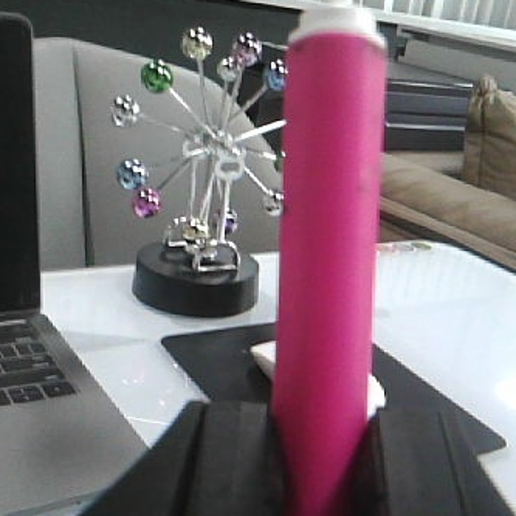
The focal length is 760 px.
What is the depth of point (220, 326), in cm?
59.8
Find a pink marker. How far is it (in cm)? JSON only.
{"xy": [337, 58], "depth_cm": 10.2}
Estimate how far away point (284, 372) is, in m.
0.11
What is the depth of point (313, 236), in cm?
10.5
